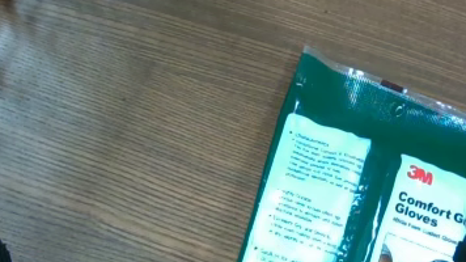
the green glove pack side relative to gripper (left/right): right
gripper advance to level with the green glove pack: 12 centimetres
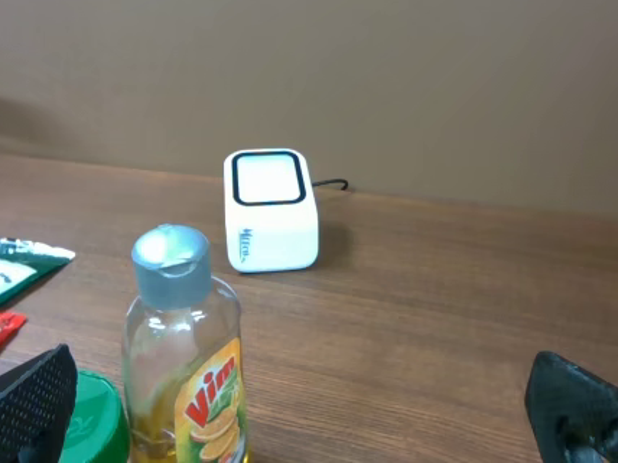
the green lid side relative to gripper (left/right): left
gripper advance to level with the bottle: 8 centimetres
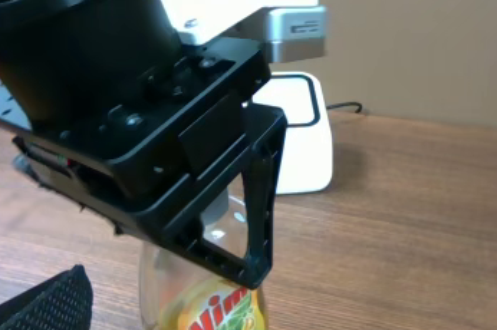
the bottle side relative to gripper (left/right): left
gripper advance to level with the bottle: 8 centimetres
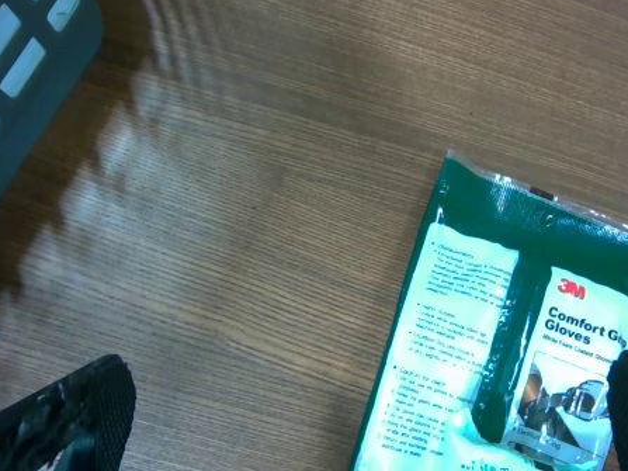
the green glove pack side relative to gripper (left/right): right
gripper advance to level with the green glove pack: 12 centimetres
